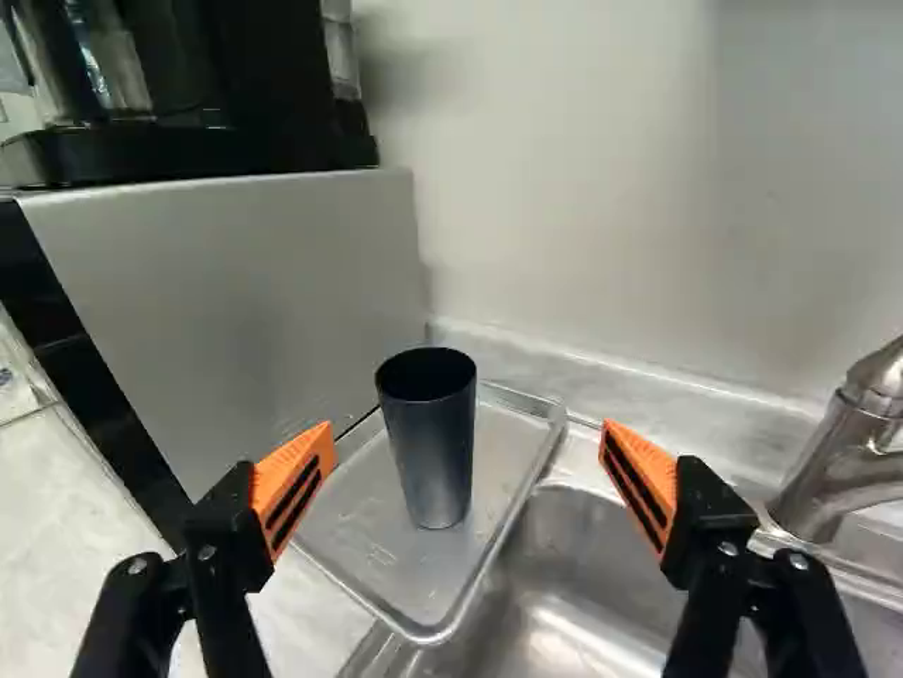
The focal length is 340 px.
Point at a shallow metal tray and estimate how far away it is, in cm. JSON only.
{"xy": [354, 543], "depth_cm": 33.7}
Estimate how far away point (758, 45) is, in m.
0.274
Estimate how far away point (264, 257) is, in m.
0.286
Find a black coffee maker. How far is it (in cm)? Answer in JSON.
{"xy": [198, 86], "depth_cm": 24.6}
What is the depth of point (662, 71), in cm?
31.5
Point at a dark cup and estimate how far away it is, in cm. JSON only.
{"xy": [431, 437], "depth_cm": 27.4}
